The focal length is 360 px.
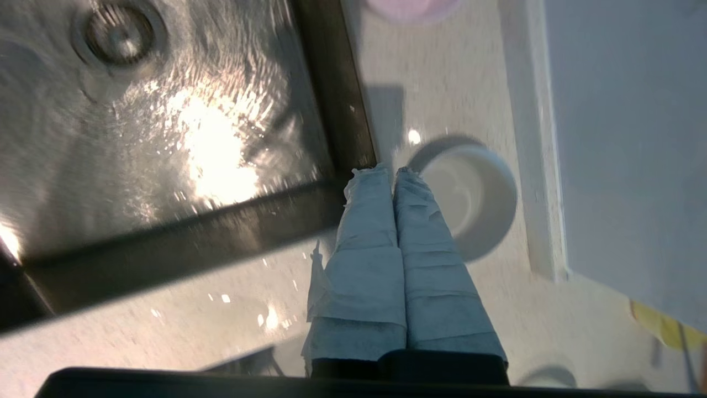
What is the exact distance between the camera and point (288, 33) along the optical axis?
1.746 feet

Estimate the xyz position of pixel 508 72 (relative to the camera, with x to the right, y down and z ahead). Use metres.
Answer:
(0.164, -0.136, 0.378)

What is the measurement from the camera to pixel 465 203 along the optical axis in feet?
1.292

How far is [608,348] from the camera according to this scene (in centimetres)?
48.3

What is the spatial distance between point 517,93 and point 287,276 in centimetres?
31.2

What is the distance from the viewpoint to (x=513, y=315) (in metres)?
0.439

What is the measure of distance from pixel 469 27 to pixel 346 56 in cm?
12.9

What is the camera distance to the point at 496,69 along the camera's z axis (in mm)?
375

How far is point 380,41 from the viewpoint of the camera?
345mm

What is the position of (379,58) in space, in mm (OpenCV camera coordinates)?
(24, -138, 348)

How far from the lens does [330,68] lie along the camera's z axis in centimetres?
44.0

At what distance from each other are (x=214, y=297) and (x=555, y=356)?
43.5 cm

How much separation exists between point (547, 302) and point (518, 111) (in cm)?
24.1

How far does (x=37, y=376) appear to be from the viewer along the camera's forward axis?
0.325m

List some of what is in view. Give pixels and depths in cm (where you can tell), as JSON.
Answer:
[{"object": "pink bowl", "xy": [411, 6]}, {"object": "counter", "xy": [452, 77], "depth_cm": 36.7}, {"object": "raised ledge", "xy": [538, 144]}, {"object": "grey-white bowl", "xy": [475, 202], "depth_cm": 39.5}]

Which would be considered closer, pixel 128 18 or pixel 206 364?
pixel 206 364

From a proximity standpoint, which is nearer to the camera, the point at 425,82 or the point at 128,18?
the point at 425,82
